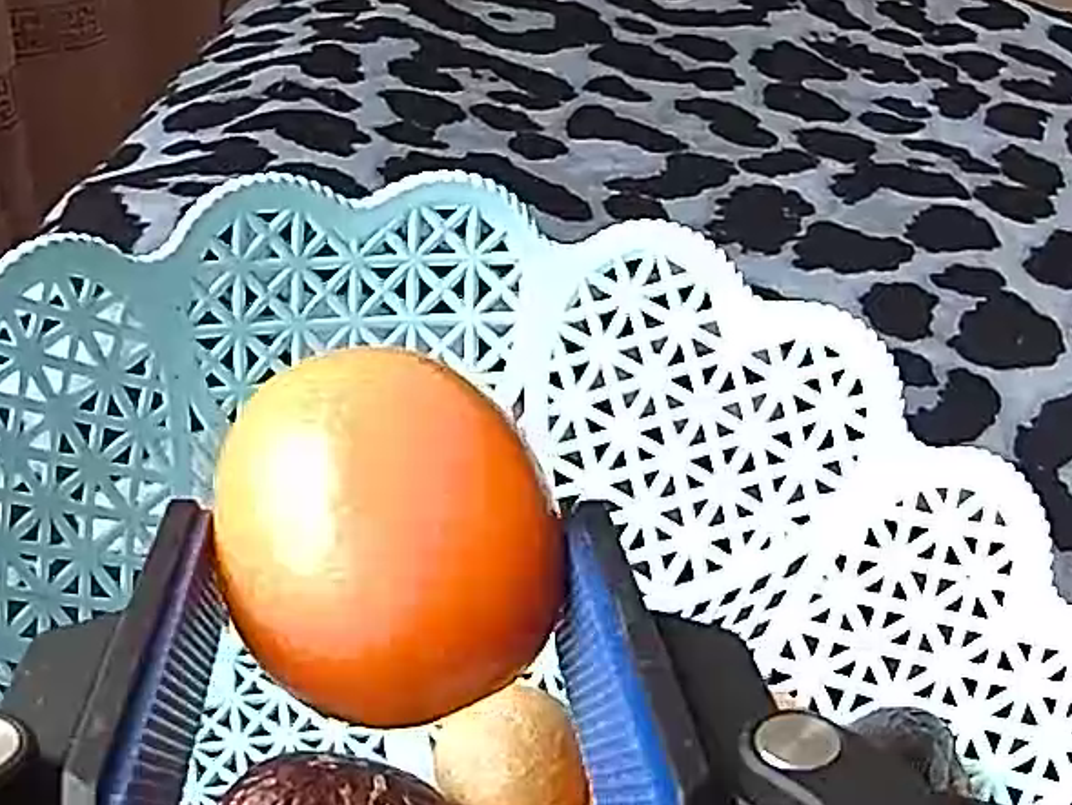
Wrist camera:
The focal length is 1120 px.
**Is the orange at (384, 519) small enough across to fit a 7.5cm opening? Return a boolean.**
True

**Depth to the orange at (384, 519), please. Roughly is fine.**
It's about 11cm away.

